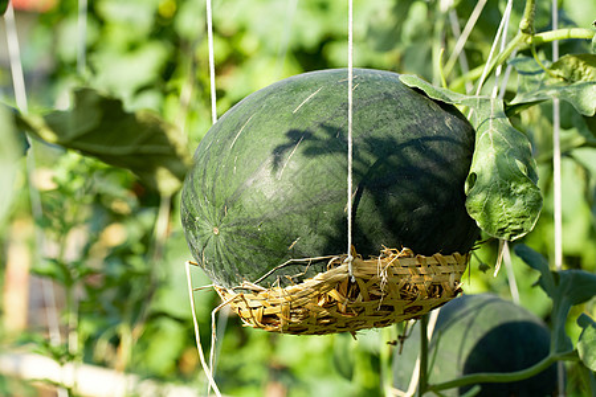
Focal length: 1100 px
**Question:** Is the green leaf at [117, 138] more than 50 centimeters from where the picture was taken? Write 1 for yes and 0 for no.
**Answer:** 1

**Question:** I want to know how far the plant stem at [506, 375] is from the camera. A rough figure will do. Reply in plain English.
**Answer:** That's 119 centimeters.

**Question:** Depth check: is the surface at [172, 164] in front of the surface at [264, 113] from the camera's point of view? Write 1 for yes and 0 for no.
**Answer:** 1

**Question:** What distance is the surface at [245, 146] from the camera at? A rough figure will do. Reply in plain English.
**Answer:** It's roughly 98 centimeters from the lens.

